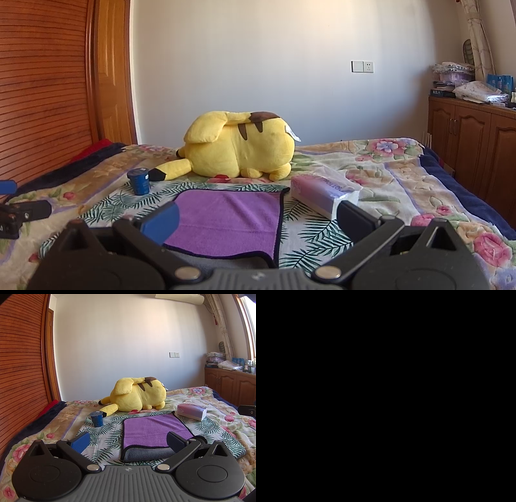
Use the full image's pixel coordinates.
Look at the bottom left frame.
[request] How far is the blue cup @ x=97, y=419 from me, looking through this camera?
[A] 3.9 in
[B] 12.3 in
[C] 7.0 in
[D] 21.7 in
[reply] D
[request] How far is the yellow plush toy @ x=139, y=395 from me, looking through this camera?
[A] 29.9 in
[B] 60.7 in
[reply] A
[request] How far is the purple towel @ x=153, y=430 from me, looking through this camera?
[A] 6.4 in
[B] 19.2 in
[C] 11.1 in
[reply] B
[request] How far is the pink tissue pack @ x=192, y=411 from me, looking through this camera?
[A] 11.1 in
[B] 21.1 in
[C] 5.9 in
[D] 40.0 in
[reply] B
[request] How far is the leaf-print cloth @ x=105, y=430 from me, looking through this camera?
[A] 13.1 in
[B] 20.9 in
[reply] B
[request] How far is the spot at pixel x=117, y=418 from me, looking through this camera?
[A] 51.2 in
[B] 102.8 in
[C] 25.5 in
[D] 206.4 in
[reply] C
